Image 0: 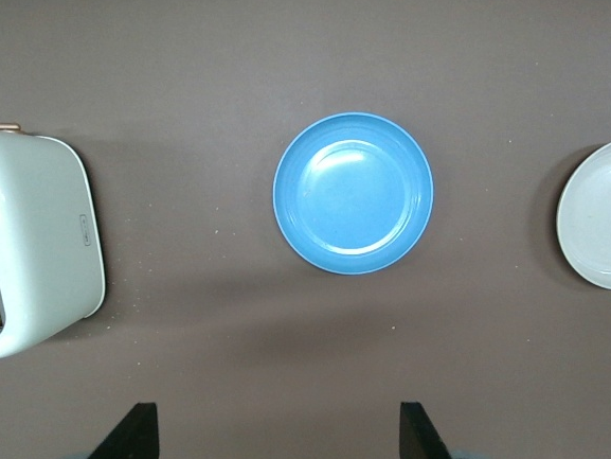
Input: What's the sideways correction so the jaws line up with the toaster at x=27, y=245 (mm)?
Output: Left: 255 mm.
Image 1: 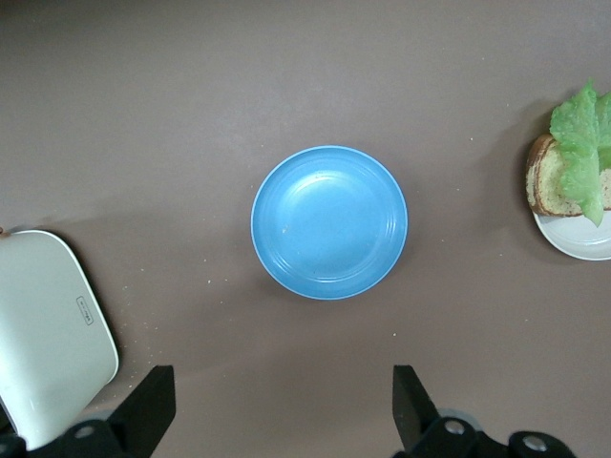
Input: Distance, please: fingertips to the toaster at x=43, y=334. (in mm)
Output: 352 mm.
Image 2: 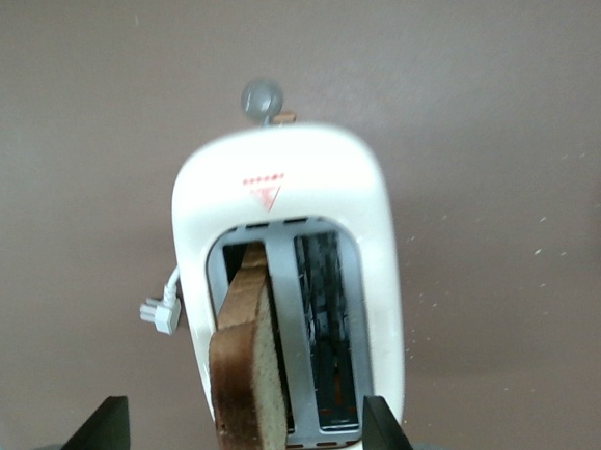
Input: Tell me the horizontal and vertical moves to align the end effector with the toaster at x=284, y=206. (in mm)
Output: Right: 17 mm, up: 82 mm.
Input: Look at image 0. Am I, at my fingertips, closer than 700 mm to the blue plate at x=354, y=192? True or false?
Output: True.
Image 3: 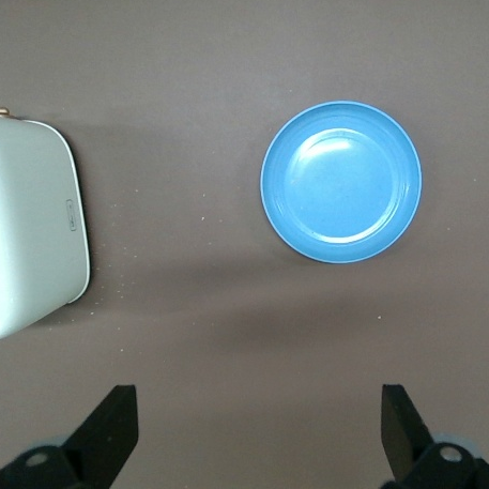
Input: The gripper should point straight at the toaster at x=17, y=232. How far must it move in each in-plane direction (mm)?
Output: Left: 246 mm, up: 46 mm.
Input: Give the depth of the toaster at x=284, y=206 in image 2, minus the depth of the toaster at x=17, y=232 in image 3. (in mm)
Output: -175 mm.
